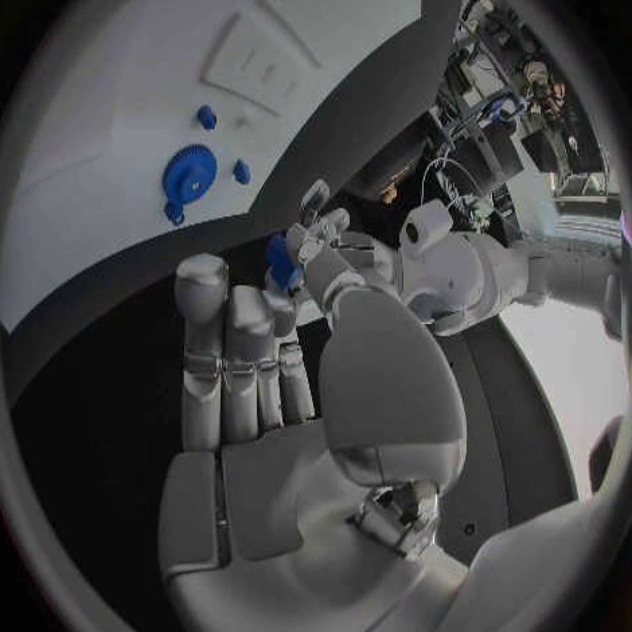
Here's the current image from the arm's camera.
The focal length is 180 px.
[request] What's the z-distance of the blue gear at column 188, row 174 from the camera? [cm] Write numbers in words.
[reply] thirteen centimetres
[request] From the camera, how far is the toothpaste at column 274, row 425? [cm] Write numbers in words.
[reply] not in this picture
